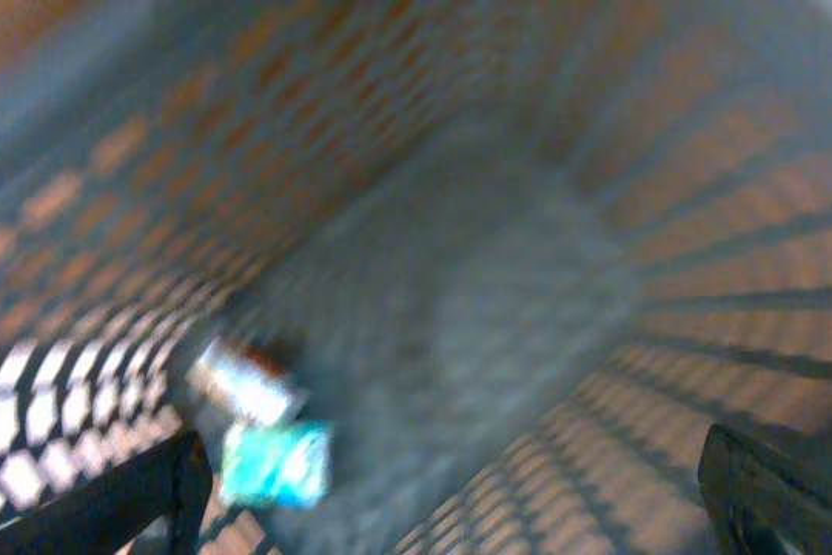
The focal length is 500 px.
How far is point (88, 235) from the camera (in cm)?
24.2
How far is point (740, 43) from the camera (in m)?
0.196
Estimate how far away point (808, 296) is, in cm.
22.9
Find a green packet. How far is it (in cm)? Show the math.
Location: (275, 461)
Opposite edges: (223, 462), (328, 465)
Span in pixels = sqrt((328 - 223)^2 + (465 - 462)^2) = 105 px
Physical span ≈ 7.9 cm
Depth = focal length * physical span / span in pixels = 500 * 7.9 / 105 = 37.6 cm
